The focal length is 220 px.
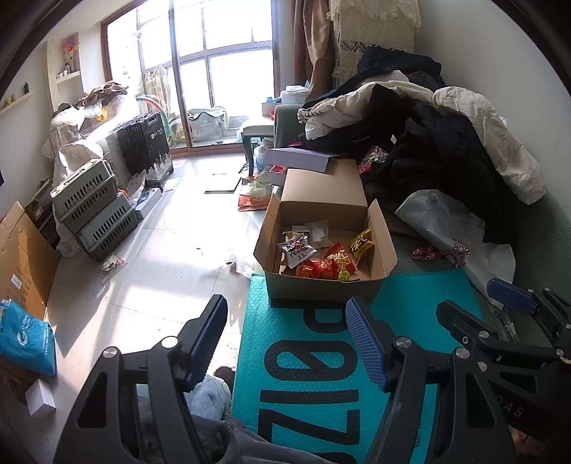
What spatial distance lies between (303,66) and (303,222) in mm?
1442

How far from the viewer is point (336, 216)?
1.890 feet

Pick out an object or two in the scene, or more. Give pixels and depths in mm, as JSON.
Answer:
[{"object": "grey plastic bag", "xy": [453, 228], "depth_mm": 479}, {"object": "purple box", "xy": [300, 159], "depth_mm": 667}, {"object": "red packet", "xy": [423, 253], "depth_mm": 506}, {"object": "teal mailer bag", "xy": [321, 357], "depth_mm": 360}, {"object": "black suitcase", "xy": [145, 143], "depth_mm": 1312}, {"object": "open cardboard box", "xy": [323, 286], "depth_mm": 399}]

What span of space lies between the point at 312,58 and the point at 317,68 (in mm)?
151

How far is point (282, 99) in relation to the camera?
3.973 ft

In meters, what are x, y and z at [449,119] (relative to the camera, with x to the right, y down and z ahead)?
(0.480, -0.356, 0.426)

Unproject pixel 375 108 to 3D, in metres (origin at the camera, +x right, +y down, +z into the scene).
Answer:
(0.287, -0.422, 0.559)

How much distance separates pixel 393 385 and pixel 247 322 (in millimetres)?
393

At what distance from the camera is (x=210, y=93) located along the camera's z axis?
234.9cm

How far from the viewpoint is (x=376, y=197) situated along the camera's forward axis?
0.570 metres

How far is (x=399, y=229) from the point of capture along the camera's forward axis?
0.575 meters

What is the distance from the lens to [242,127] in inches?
53.17

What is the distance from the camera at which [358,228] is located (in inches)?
23.34

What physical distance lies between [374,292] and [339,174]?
383 mm

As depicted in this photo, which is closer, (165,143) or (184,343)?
(184,343)

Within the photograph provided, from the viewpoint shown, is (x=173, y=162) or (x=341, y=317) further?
(x=173, y=162)

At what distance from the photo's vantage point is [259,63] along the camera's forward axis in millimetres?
2065

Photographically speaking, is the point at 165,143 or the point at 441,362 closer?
the point at 441,362
